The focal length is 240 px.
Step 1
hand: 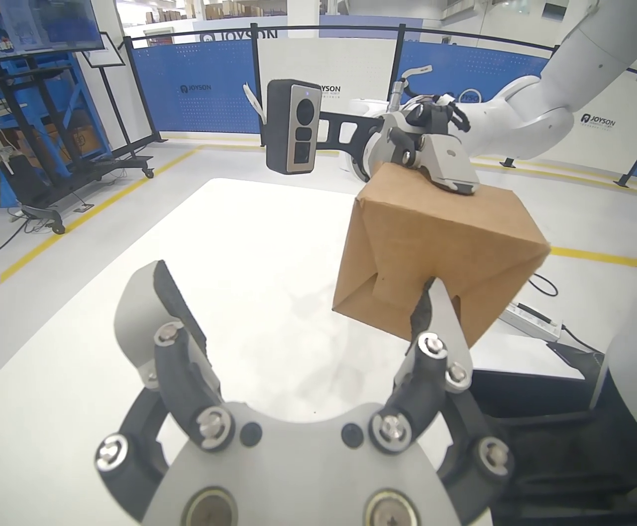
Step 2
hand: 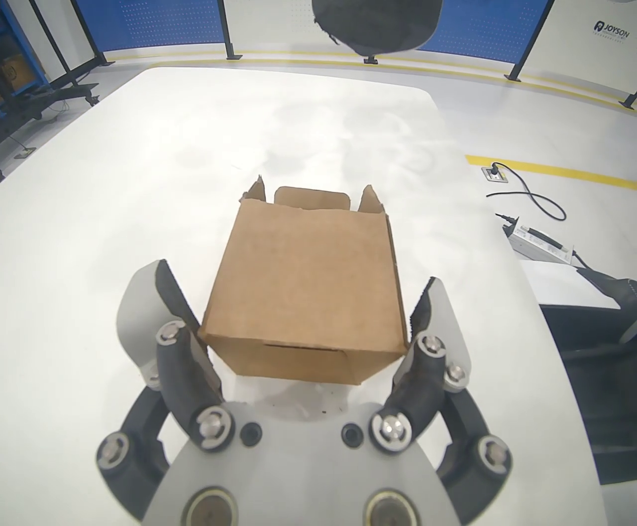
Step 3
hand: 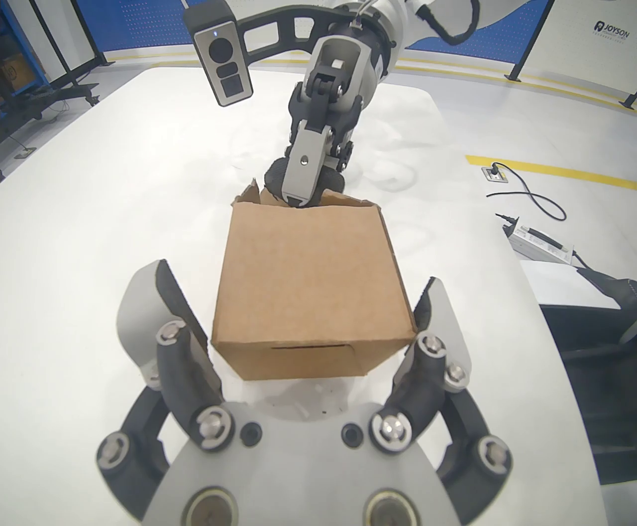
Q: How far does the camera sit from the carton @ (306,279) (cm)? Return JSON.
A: {"estimate_cm": 10.3}
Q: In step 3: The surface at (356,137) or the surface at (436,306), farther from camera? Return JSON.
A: {"estimate": "surface at (356,137)"}
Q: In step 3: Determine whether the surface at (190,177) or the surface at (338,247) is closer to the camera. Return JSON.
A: {"estimate": "surface at (338,247)"}
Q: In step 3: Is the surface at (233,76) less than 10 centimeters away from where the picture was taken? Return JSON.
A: {"estimate": false}
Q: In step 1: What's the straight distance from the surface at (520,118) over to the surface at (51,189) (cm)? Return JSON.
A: {"estimate_cm": 264.0}
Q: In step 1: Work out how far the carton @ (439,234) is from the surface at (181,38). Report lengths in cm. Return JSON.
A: {"estimate_cm": 378.5}
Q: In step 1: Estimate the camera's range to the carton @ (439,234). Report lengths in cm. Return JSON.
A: {"estimate_cm": 10.5}
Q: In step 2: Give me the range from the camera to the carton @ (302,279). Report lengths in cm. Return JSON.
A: {"estimate_cm": 10.6}
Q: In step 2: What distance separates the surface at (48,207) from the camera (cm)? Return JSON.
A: {"estimate_cm": 23.7}
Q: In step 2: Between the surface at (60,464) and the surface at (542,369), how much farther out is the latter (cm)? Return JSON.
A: {"estimate_cm": 4.5}
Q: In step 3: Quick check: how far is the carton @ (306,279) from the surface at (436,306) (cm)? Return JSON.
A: {"estimate_cm": 5.6}
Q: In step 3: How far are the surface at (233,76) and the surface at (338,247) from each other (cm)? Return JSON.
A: {"estimate_cm": 18.2}
